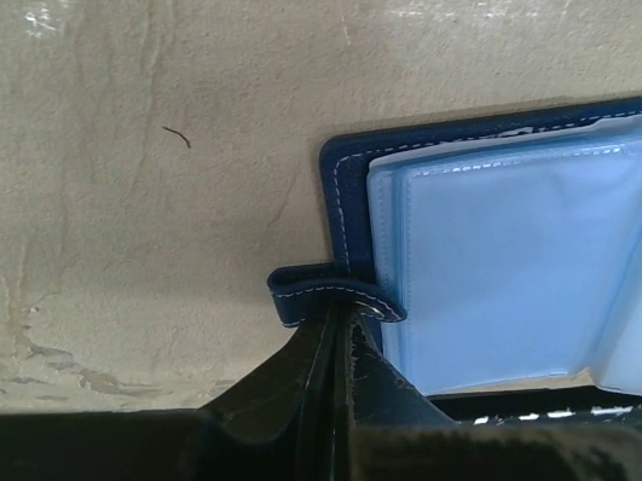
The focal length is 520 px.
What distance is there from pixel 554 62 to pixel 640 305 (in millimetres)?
78

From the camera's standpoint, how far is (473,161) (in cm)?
11.2

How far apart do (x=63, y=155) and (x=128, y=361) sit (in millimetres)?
78

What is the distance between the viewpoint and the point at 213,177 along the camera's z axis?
0.387 feet

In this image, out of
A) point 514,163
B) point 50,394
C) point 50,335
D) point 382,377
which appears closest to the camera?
point 382,377

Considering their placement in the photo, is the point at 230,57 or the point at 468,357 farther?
the point at 468,357

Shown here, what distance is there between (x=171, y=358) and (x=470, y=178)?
108 millimetres

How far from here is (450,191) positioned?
0.384 ft

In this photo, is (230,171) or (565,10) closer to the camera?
(565,10)

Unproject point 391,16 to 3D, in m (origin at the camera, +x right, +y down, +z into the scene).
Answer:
(0.013, -0.041, 0.094)

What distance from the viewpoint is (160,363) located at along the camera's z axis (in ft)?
0.56

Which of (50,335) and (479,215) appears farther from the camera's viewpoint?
(50,335)

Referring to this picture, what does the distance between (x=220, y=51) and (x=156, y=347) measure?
9.9 cm

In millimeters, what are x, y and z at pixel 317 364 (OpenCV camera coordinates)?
(0, 23, 99)

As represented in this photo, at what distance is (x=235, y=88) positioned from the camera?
103mm

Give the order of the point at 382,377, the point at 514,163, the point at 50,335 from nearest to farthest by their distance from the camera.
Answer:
the point at 382,377
the point at 514,163
the point at 50,335

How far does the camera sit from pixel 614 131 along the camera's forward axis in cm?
10.8

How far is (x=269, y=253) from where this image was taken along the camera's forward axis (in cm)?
13.6

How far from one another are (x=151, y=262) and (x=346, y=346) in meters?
0.06

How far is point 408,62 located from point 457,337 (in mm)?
85

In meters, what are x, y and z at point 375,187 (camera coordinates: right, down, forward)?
(0.013, -0.012, 0.117)

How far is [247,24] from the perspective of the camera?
94mm

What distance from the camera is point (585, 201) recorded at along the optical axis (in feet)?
0.39
